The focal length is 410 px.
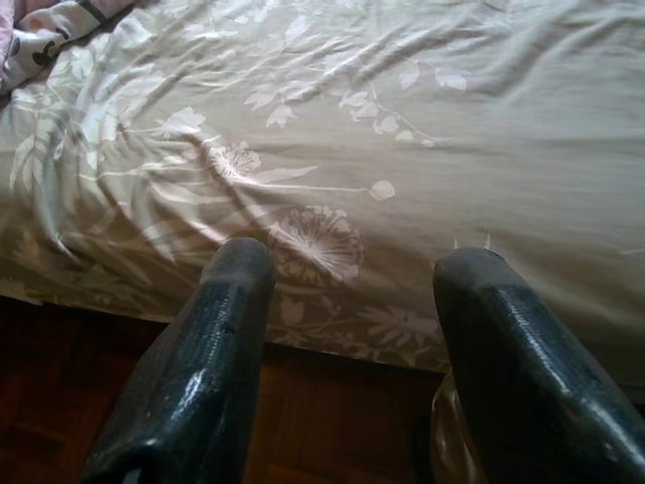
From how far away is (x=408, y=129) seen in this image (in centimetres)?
38.2

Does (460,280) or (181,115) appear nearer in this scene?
(460,280)

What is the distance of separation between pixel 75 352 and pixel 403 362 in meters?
0.71

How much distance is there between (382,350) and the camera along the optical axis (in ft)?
1.46

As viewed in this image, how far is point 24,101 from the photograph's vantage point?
0.46 meters

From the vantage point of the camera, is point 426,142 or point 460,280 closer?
point 460,280

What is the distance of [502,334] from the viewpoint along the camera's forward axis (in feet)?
0.22

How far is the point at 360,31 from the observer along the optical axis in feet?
1.49

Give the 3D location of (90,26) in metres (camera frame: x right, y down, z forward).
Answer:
(-0.284, -0.262, 0.493)

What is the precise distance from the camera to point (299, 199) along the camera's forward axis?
0.37 metres

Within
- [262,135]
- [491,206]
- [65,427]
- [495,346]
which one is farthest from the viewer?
[65,427]

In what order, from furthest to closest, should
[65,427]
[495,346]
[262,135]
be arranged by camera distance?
[65,427]
[262,135]
[495,346]

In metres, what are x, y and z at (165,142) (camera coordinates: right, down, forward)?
(-0.162, -0.101, 0.416)

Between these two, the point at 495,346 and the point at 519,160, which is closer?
the point at 495,346

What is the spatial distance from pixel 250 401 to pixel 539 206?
322 millimetres

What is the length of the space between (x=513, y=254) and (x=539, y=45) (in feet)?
0.77

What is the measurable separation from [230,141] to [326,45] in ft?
0.52

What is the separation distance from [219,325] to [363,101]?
14.94 inches

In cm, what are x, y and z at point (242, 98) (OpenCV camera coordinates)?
(-8.6, -15.2, 43.1)

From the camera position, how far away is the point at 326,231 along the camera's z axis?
1.175 ft

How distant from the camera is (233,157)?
0.40 m

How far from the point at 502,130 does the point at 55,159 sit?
44.9 centimetres

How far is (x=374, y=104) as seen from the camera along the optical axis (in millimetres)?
401
